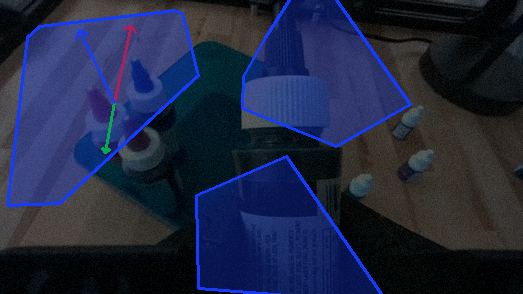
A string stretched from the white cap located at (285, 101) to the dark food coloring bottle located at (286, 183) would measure 2 centimeters.
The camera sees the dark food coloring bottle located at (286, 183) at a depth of 7 centimeters.
